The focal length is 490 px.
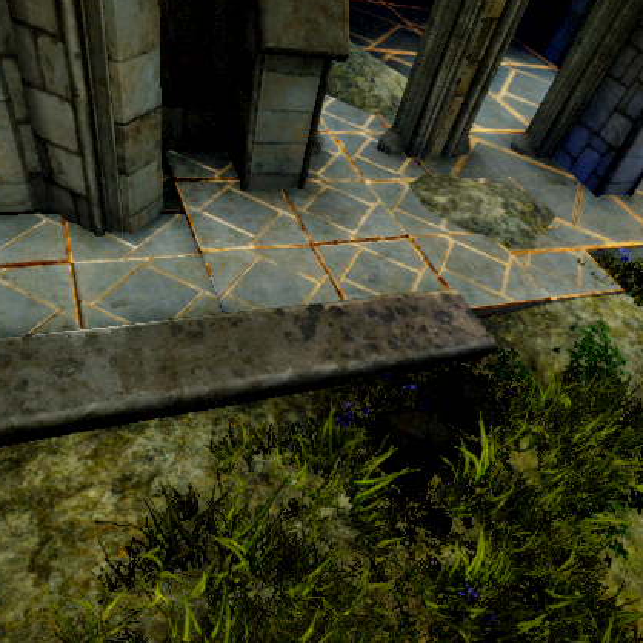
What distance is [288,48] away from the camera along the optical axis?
4.24 meters

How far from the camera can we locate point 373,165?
6292 mm

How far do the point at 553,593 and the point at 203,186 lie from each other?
4.54m

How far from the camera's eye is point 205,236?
15.0ft

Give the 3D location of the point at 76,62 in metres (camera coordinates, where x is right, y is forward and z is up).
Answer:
(-1.61, 3.41, 1.66)

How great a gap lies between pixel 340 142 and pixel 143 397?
15.0 feet

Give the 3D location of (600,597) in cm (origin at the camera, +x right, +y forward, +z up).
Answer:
(187, 315, -186)

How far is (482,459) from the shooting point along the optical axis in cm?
346

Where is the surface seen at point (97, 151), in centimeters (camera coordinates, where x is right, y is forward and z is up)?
(-172, 390, 127)

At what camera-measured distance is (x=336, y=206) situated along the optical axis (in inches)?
212

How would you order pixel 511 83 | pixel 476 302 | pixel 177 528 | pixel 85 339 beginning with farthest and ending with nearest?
pixel 511 83
pixel 476 302
pixel 85 339
pixel 177 528

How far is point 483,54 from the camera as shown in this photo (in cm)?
608

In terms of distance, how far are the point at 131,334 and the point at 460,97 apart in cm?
499

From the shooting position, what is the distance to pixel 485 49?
6058 mm

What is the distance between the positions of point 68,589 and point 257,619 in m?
1.00

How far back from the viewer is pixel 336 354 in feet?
12.3

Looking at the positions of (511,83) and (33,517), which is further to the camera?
(511,83)

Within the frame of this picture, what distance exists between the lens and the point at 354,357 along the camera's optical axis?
12.4 ft

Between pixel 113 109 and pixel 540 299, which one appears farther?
pixel 540 299

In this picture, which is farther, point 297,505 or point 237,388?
point 237,388

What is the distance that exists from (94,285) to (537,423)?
3.79m

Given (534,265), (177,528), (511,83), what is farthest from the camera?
(511,83)

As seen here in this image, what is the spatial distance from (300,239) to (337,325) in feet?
4.04
